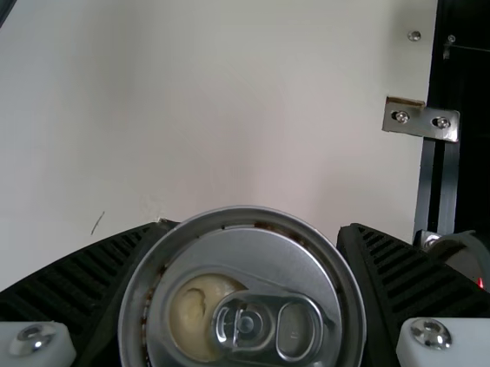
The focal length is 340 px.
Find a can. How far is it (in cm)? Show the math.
Position in the image: (241, 323)
Endpoints: (121, 311), (363, 311)
Apparent size = 363 - 121 = 242 px
True size ~ 5.9 cm
Depth = focal length * true size / apparent size = 340 * 5.9 / 242 = 8.3 cm
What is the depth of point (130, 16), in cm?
37.3
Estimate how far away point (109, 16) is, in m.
0.374
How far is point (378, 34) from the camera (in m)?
0.354
